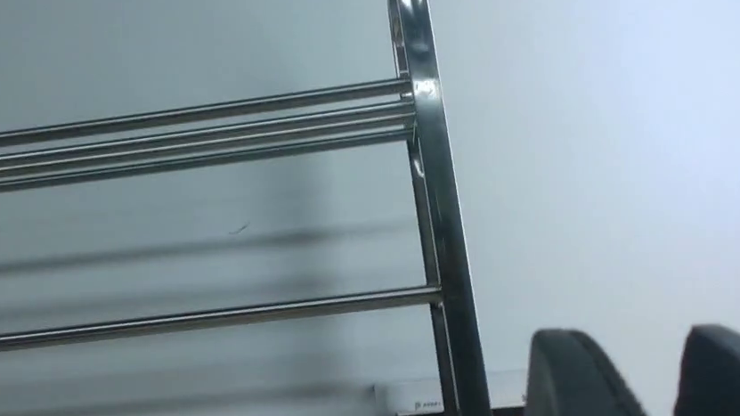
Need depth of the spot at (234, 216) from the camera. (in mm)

It's about 892 millimeters away.

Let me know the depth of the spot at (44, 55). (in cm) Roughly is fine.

Depth: 94 centimeters.

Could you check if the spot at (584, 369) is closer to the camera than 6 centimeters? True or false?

False

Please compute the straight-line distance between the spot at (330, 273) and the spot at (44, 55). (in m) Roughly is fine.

Best guess: 0.43 meters.

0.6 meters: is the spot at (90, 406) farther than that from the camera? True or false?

True

